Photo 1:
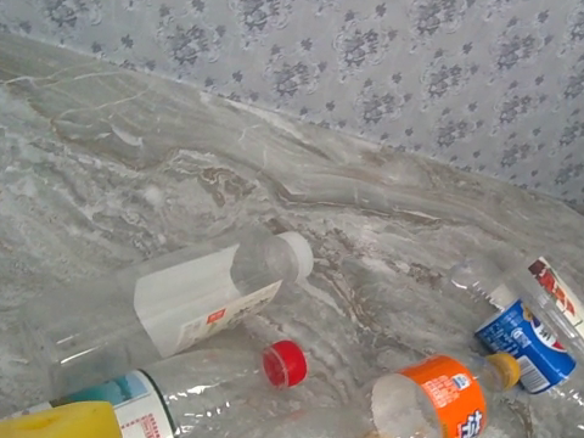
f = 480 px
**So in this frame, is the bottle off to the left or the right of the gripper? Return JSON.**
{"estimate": "left"}

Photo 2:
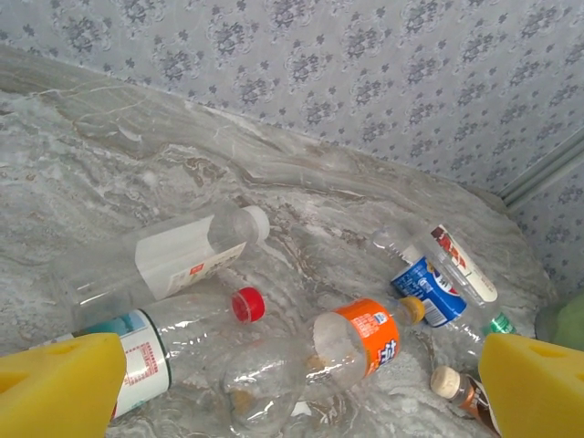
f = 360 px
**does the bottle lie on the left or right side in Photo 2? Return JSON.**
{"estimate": "left"}

